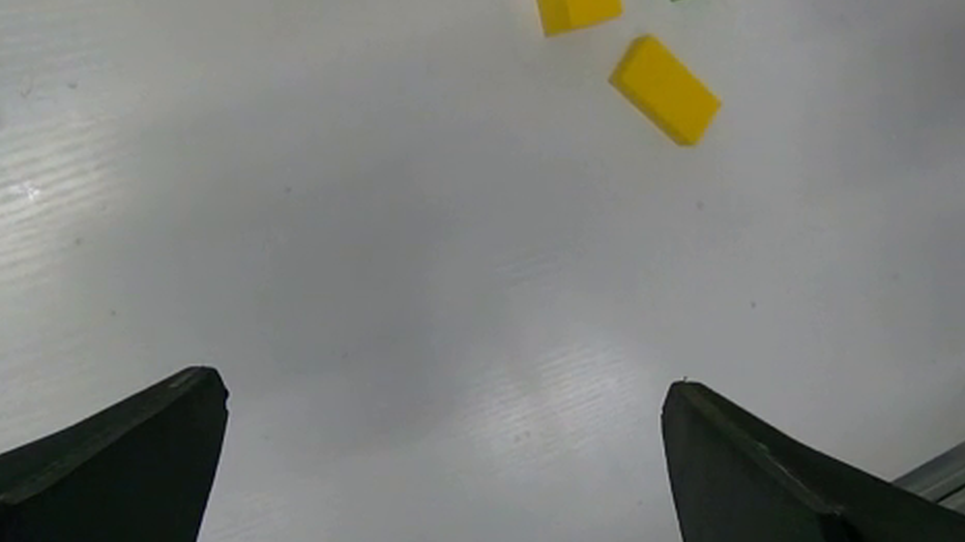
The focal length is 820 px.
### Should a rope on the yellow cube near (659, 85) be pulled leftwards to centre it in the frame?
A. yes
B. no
A.

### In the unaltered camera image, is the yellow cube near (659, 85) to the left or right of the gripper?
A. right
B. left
A.

